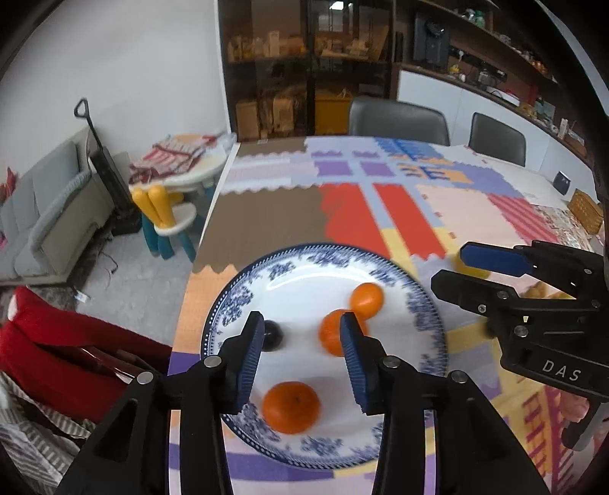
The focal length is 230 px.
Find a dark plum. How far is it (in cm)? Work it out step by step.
Location: (274, 335)
Edges: (271, 351), (274, 321)
Size in pixels = sqrt((274 - 271)^2 + (351 - 321)^2) = 30 px
Physical size ≈ 2.5 cm
Depth = focal length * physical size / size in pixels = 230 * 2.5 / 30 = 19.2 cm
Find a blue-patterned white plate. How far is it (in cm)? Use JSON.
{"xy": [305, 263], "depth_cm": 24.4}
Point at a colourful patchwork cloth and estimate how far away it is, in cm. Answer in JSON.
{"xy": [381, 198], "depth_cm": 34.5}
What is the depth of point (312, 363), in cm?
18.0
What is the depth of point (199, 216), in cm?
127.5
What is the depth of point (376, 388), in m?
0.070
